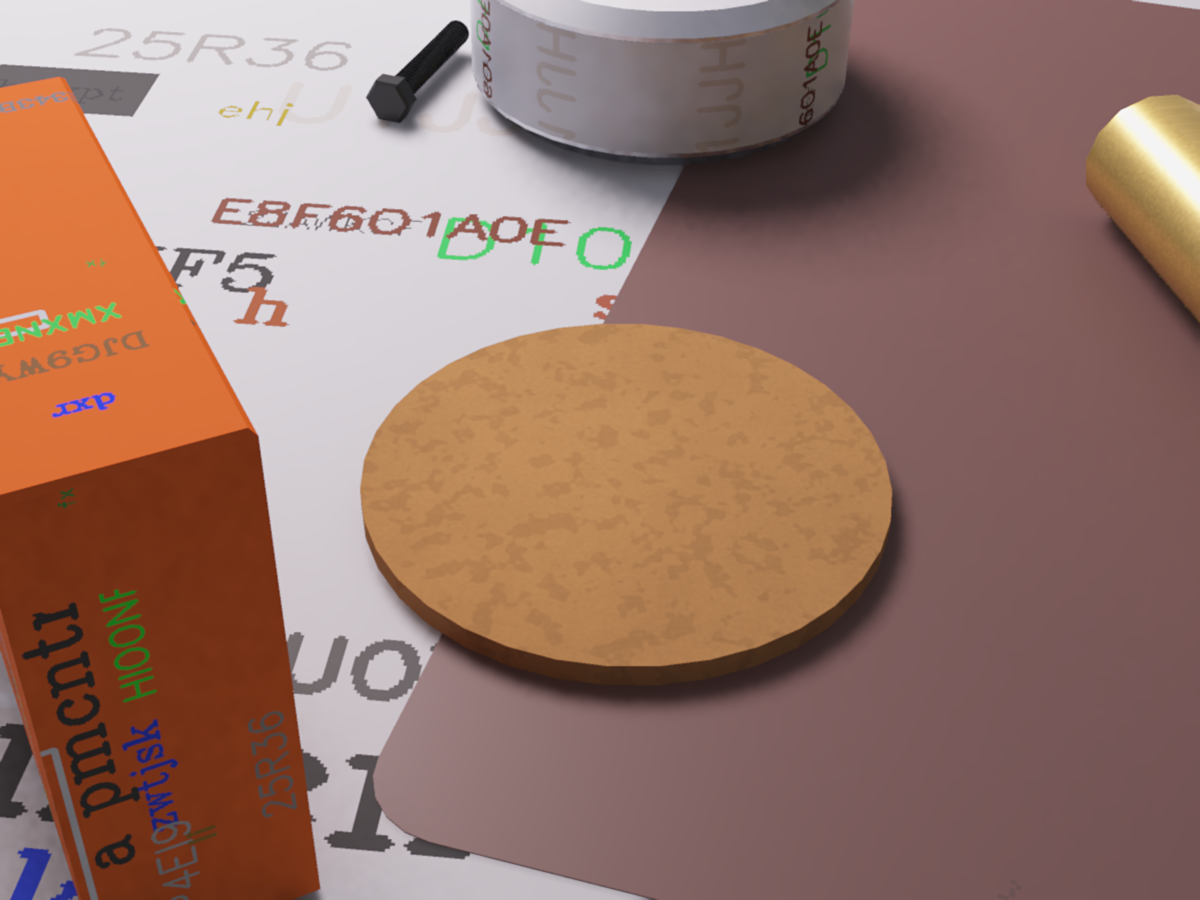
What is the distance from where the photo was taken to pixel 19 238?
8.07 inches

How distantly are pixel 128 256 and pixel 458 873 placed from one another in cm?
9.0

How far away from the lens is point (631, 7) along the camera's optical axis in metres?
0.351

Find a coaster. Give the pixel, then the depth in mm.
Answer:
[625, 504], 280 mm

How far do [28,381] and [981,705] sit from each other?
141 millimetres

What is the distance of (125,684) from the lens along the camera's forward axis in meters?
0.190

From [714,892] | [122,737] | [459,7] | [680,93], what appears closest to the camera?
[122,737]

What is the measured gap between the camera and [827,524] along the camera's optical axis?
27.7 cm

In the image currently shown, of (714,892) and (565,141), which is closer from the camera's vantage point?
(714,892)

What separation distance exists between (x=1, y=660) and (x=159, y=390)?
0.305 ft

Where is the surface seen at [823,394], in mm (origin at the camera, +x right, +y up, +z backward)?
(39, 10, -303)

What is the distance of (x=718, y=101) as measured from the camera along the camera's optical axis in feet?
1.180

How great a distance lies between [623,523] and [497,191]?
112 mm

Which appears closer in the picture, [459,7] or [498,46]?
[498,46]

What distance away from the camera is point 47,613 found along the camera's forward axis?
0.179 meters

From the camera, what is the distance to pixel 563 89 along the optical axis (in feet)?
1.190

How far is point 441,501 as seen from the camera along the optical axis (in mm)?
280

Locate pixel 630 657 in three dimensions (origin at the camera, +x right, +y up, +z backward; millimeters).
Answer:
(4, -30, -253)
